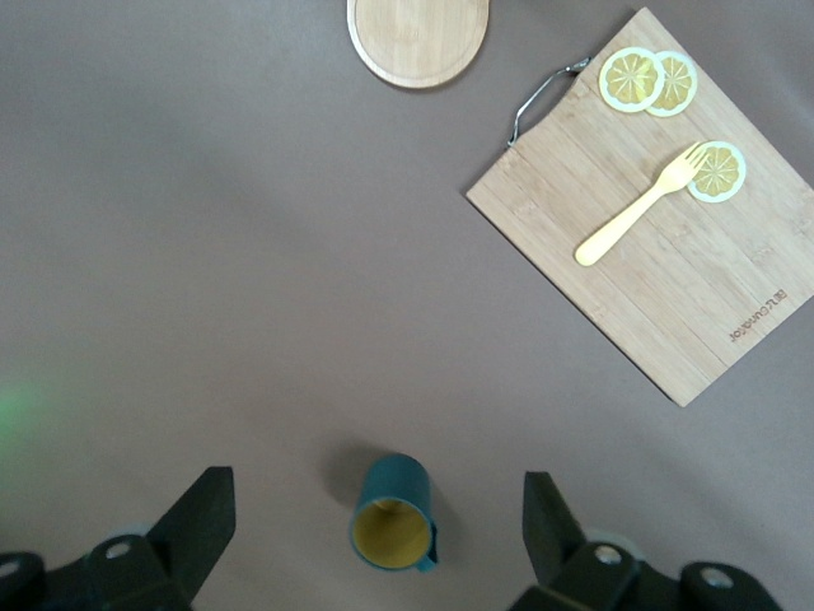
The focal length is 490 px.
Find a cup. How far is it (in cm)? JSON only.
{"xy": [396, 513], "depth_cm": 56.1}
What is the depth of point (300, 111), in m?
0.505
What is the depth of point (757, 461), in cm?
55.1
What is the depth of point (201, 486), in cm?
13.5
